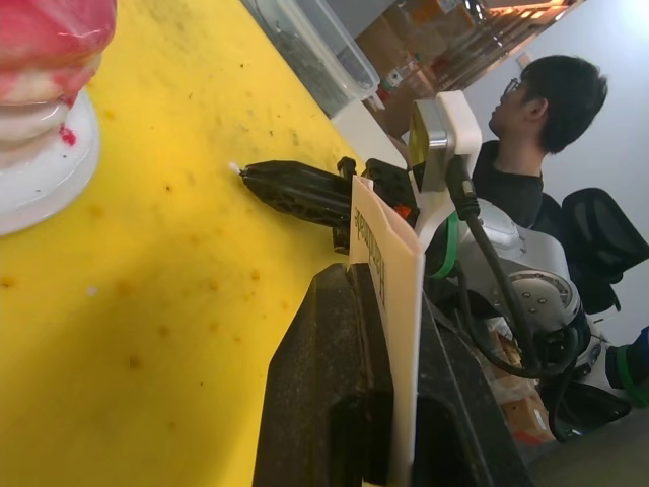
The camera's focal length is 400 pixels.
From the viewpoint of this photo, the spot at (95, 378) is 0.13 meters away.
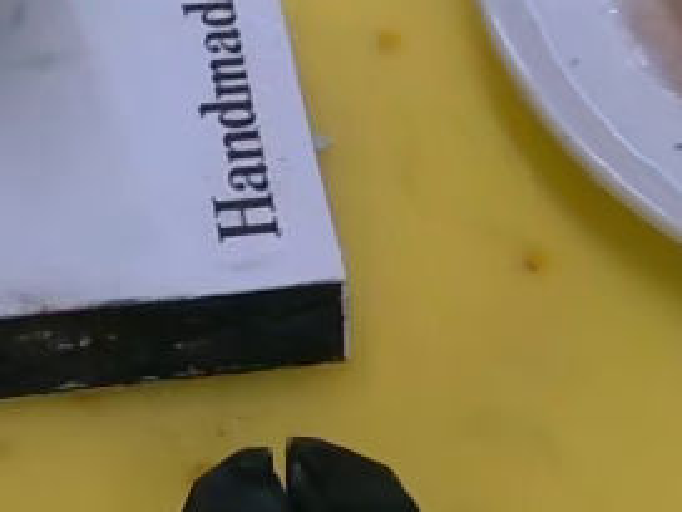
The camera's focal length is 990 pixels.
From the viewpoint of this photo, the spot at (344, 463) is 0.09 meters away.
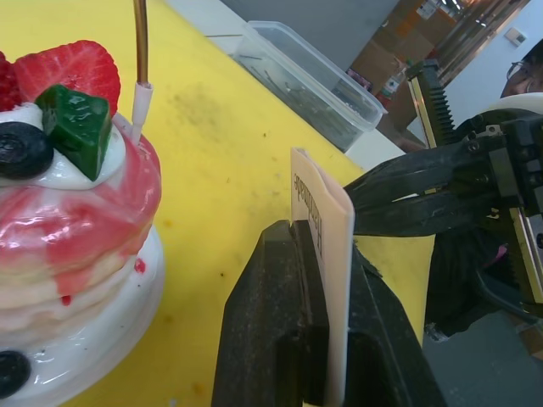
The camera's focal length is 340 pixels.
From the viewpoint of this photo, the spot at (507, 182) is 0.13 meters away.
